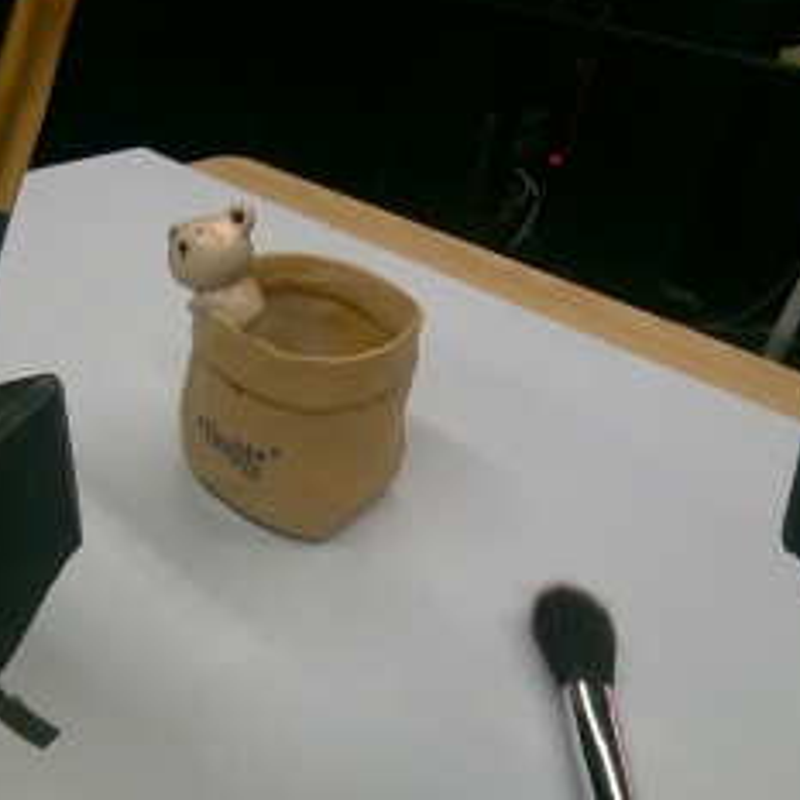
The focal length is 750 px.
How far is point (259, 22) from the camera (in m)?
1.41
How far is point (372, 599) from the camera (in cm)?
24.8
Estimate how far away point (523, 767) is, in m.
0.20
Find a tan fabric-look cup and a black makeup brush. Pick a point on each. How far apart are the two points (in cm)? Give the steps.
Tan fabric-look cup: at (296, 379), depth ≈ 22.6 cm
Black makeup brush: at (575, 636), depth ≈ 22.2 cm
Offset across the image ≈ 11.3 cm
Depth offset = 22.6 − 22.2 = 0.4 cm
Straight-line distance = √(offset across the image² + depth offset²) = √(11.3² + 0.4²) = 11.3 cm
